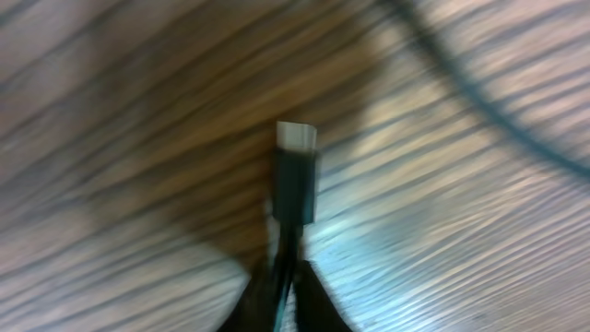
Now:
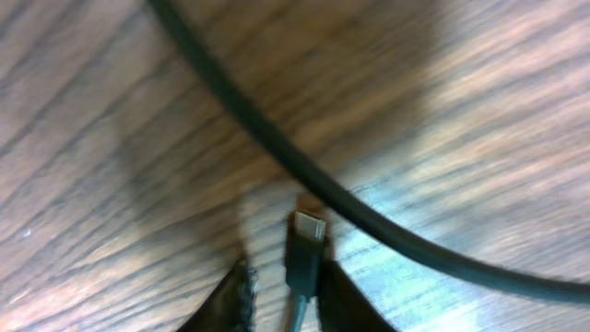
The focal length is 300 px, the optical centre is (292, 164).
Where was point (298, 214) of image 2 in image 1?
moved
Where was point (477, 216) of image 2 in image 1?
[504, 156]
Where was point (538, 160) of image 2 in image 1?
[563, 100]
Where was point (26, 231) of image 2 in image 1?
[5, 145]
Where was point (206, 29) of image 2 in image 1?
out of view
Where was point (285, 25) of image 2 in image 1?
out of view
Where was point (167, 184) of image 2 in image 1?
[204, 93]
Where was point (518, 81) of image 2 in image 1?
[562, 13]
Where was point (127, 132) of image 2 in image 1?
[170, 18]
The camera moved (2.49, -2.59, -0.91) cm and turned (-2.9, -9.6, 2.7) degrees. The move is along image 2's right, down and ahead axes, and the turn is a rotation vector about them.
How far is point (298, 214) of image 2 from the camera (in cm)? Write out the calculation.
In image 1: it moved, so can't triangulate
Estimated depth ≈ 8.6 cm
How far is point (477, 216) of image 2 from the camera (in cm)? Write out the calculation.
In image 1: (504, 156)
Lens distortion: small
Without the rotation = (504, 156) rotated by (2.9, 9.6, -2.7) degrees = (590, 125)
Parallax in x = 590 - 477 = 113 px
Pixels from centre = 590 - 292 = 298 px
Depth = (focal length × move right - pixels from centre × move ahead) / parallax = (300 × 2.49 - 298 × (-0.91)) / 113 = (747 - (-271.18)) / 113 = 1018.18 / 113 = 9.0 cm
